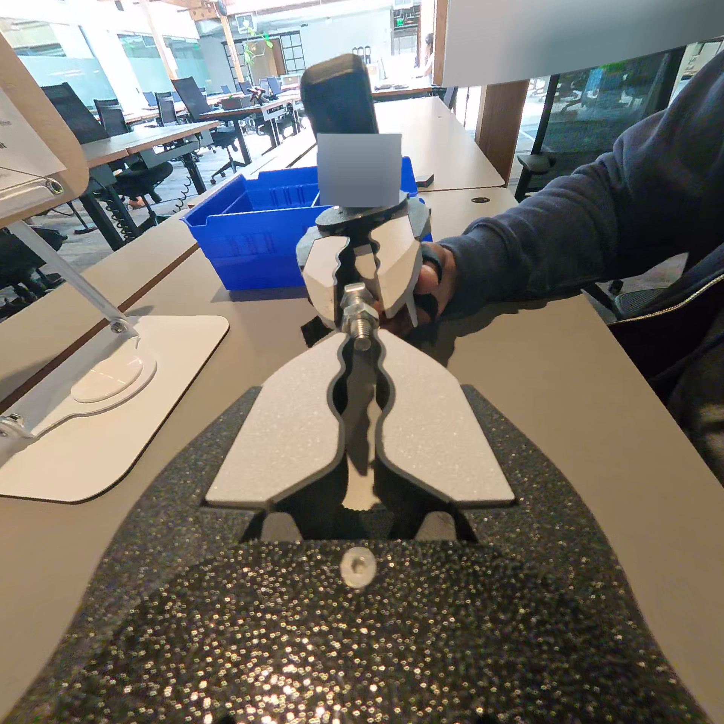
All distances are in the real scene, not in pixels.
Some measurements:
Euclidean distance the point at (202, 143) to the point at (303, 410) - 3.30 m.
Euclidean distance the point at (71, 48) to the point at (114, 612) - 7.18 m.
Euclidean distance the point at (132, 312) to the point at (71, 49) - 6.76 m.
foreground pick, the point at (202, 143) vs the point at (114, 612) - The point at (114, 612).
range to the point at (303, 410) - 0.08 m.
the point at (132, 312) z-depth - 0.41 m.
